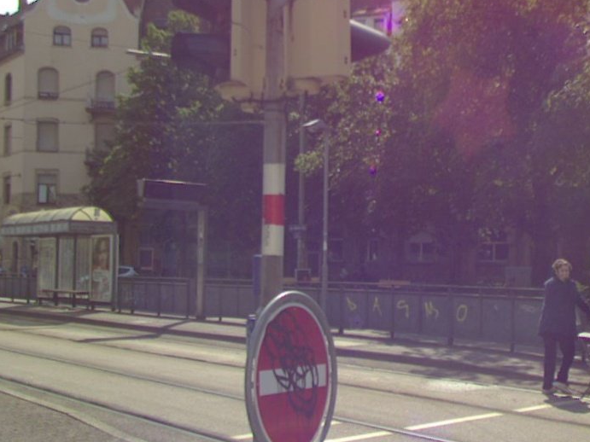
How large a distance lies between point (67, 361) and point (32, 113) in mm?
47200

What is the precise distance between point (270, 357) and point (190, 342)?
3.12m

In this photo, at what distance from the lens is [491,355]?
12848 mm

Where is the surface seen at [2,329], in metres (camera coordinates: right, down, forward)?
(-6.86, 2.51, 20.56)

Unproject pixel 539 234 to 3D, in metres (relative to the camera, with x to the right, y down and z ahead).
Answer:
(8.12, 0.42, 27.72)

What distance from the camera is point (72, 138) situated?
58.0 metres

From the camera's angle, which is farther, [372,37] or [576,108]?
[576,108]

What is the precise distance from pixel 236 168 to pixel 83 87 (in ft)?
80.3

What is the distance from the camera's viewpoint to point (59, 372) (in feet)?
39.4

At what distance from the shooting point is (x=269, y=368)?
1251 cm

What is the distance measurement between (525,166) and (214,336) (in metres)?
9.34

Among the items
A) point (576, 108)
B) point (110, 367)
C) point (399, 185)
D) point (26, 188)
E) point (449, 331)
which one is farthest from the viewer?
point (26, 188)

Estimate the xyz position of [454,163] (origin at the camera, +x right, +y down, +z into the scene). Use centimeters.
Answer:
(485, -169, 2545)

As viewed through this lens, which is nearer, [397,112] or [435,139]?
[435,139]

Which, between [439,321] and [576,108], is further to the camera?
[576,108]

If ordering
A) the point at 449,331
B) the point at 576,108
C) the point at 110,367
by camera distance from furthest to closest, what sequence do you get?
the point at 576,108, the point at 449,331, the point at 110,367

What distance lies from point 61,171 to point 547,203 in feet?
129

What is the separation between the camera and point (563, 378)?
9.52 meters

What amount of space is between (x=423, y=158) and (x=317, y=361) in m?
13.3

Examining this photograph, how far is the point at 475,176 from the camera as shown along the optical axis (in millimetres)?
25724

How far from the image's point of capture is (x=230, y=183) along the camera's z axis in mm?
37124

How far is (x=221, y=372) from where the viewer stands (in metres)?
11.9

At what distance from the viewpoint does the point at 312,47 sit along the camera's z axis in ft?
12.7
